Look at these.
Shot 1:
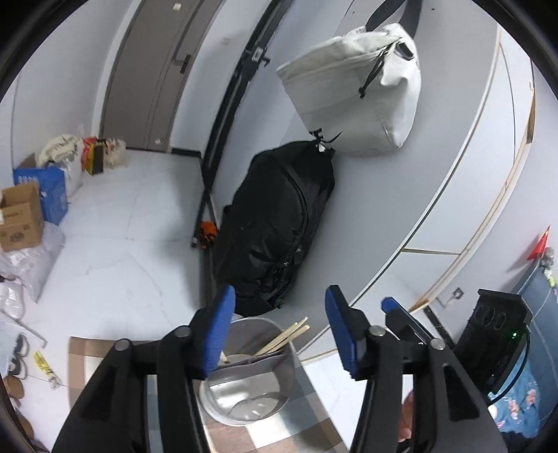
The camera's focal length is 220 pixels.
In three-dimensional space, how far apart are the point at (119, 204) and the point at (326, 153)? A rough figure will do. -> 49 in.
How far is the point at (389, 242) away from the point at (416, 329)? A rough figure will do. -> 9 in.
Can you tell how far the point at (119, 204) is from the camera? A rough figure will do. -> 42 in.
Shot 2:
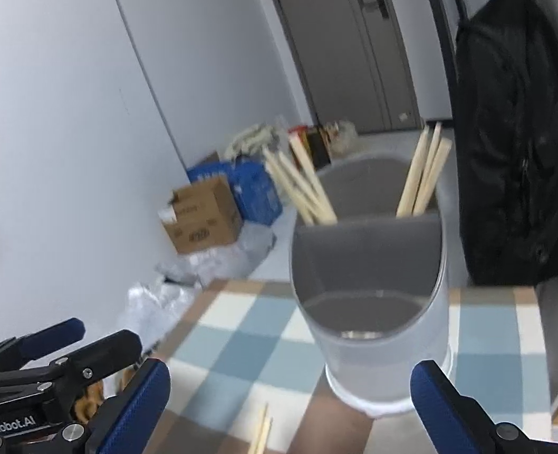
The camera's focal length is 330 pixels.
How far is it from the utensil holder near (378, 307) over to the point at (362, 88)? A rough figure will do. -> 92 in.
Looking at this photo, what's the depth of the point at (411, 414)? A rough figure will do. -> 8 in.
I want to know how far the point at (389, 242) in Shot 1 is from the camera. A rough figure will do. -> 13 in.
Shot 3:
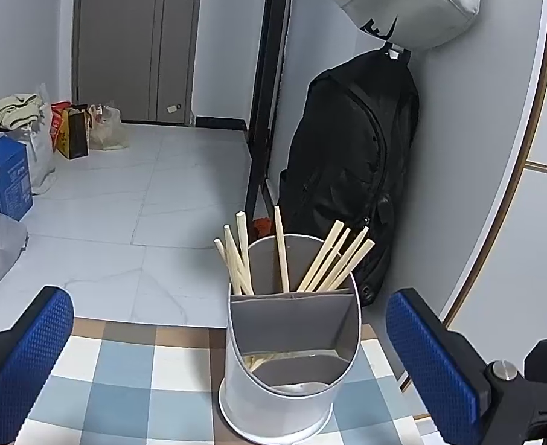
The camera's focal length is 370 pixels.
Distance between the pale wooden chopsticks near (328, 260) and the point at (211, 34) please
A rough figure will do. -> 86 in.
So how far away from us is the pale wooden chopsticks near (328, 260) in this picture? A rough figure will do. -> 12 in.
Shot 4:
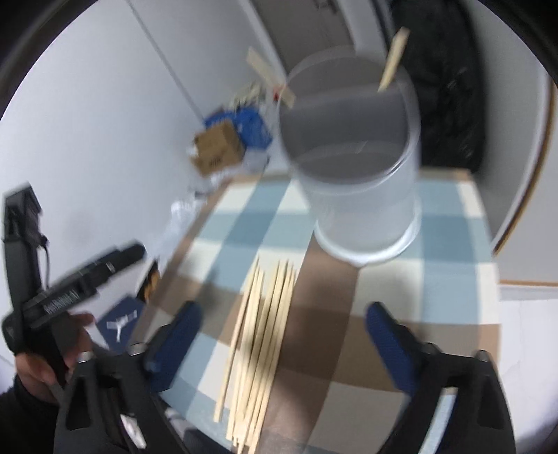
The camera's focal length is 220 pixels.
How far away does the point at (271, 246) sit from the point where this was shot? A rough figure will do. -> 10 in.
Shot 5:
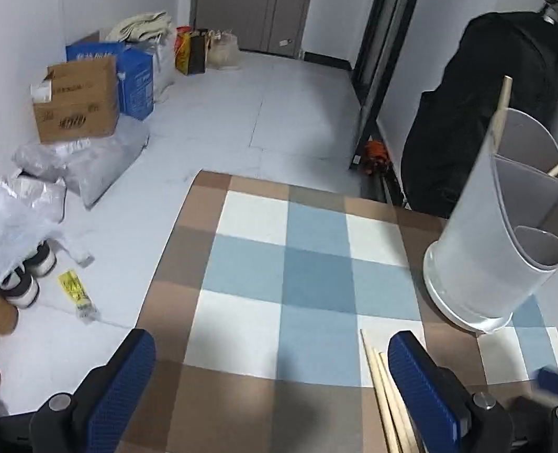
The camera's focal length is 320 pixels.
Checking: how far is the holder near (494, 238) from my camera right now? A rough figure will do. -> 8 in.
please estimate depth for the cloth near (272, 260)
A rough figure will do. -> 11 in.
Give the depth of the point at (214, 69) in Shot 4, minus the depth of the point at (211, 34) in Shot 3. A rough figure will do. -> -39 in.
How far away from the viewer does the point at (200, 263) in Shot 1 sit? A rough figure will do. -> 39 in.
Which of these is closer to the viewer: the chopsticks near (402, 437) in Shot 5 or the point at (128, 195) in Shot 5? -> The chopsticks near (402, 437) in Shot 5.
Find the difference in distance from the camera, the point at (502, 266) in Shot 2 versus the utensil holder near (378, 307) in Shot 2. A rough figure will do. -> 7 in.
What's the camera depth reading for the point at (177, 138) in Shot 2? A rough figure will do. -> 53 in.
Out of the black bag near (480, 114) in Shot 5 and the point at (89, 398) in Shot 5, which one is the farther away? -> The black bag near (480, 114) in Shot 5.
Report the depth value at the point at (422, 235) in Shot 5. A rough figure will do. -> 13 in.
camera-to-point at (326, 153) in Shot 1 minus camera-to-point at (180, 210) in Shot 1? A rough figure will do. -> -33 in.
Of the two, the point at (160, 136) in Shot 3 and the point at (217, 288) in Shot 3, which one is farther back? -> The point at (160, 136) in Shot 3.
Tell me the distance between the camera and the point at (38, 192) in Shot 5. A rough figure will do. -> 28 in.
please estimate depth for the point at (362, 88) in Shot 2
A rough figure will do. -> 86 in.
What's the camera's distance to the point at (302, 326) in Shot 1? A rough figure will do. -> 9 in.
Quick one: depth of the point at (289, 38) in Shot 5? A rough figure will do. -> 81 in.
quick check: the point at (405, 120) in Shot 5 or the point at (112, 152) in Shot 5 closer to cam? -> The point at (112, 152) in Shot 5.
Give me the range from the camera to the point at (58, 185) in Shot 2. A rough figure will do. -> 34 in.
